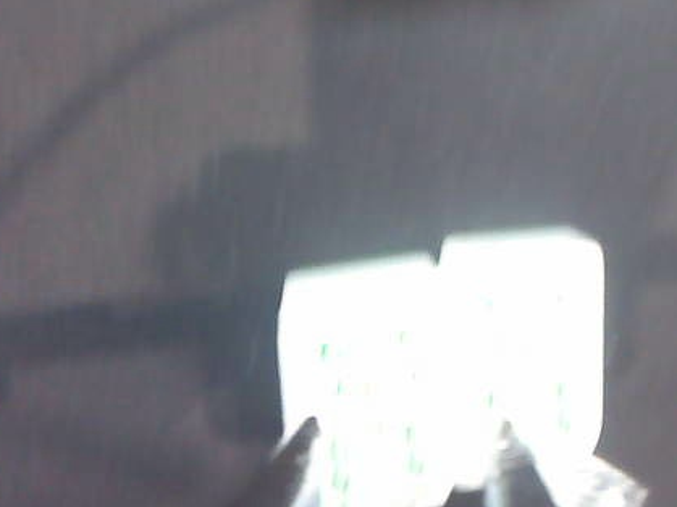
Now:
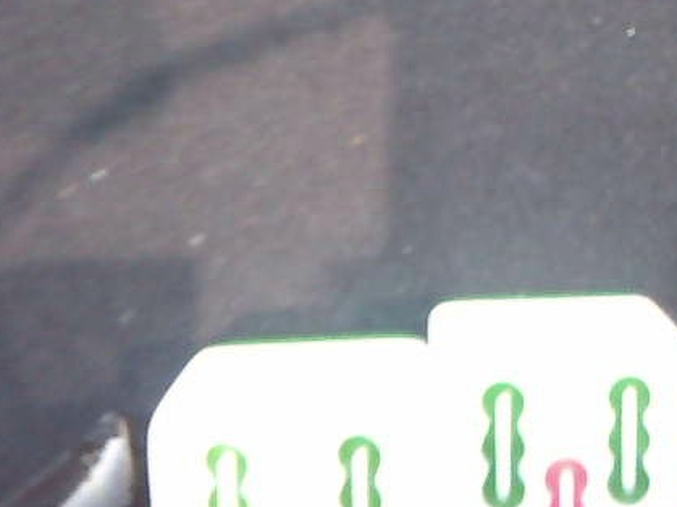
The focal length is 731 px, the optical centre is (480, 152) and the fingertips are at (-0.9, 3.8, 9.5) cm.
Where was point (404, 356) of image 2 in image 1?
[427, 277]
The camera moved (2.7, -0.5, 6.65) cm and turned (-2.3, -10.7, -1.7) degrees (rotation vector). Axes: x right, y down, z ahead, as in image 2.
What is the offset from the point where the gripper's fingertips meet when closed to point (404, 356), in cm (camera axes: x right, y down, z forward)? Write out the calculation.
In image 1: (427, 277)
Lens distortion: small
With the camera's turn undone = (427, 277) rotated by (2.3, 10.7, 1.7) degrees = (561, 248)
Parallax in x = 561 - 404 = 157 px
Pixels from centre = 561 - 480 = 81 px
Depth = (focal length × move right - pixels from centre × move ahead) / parallax = (731 × 2.7 - 81 × 6.65) / 157 = (1973.7 - 538.65) / 157 = 1435.05 / 157 = 9.1 cm
Right of the camera = (x - centre x) × depth / focal length = (404 - 480) × 9.1 / 731 = -0.9 cm
Down from the camera = (y - centre y) × depth / focal length = (356 - 152) × 9.1 / 731 = 2.5 cm
Offset = (right, down, depth) - fingertips = (-0.9, 2.5, 9.1) - (-0.9, 3.8, 9.5) = (0.0, -1.3, -0.4) cm
Between the fingers? maybe
